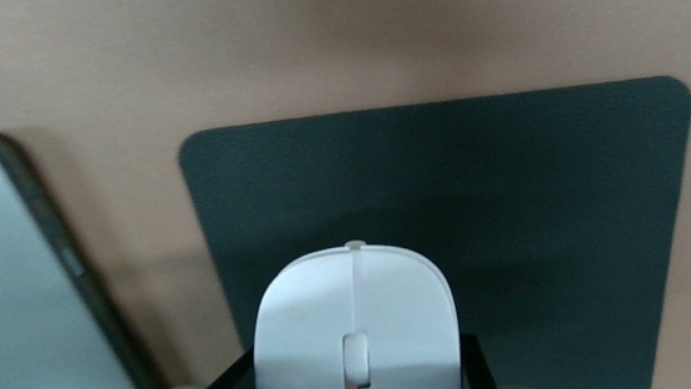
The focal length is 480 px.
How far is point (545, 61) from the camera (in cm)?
14.5
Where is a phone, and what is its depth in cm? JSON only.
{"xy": [64, 345], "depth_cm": 17.3}
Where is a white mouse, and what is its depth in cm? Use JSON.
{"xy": [357, 360], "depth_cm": 13.0}
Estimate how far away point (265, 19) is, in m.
0.138
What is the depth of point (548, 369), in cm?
19.7
